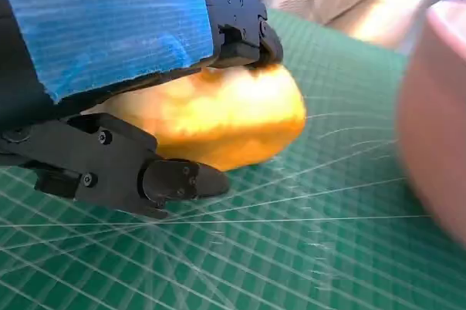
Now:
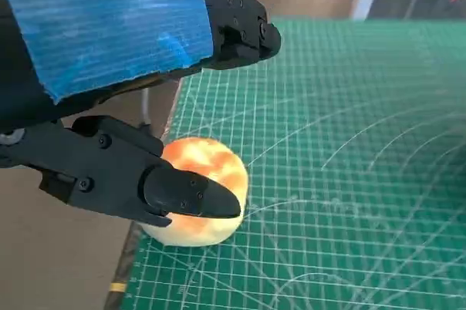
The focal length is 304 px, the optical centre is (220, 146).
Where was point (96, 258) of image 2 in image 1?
out of view
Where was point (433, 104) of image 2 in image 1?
[372, 87]
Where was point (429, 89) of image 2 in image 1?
[374, 77]
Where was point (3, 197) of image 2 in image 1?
out of view
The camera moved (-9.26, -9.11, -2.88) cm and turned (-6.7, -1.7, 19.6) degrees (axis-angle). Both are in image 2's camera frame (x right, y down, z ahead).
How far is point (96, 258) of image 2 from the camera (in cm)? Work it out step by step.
Match in image 1: out of view, so can't triangulate
Estimated depth ≈ 21.2 cm
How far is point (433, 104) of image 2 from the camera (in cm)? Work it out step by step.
Match in image 1: (372, 87)
Lens distortion: small
Corrected for the turn = (372, 87) rotated by (6.7, 1.7, -19.6) degrees = (353, -4)
Shift in y = -4 - 104 = -108 px
Pixels from centre = -4 - 146 = -150 px
Depth = (focal length × move down - pixels from centre × move ahead) / shift = (304 × (-9.11) - (-150) × (-2.88)) / (-108) = (-2769.44 - 432) / (-108) = -3201.44 / (-108) = 29.6 cm
